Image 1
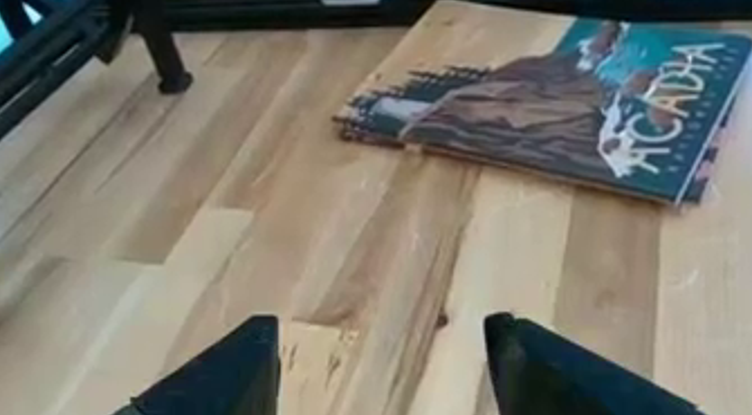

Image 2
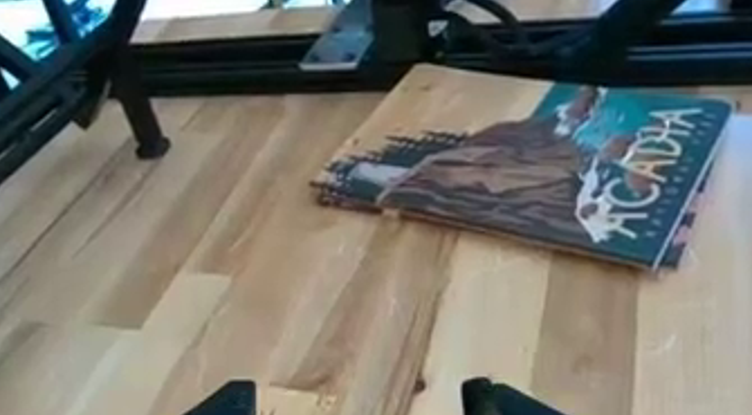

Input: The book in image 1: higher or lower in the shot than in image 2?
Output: higher
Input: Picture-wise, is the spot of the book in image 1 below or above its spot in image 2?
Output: above
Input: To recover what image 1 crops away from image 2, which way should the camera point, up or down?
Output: up
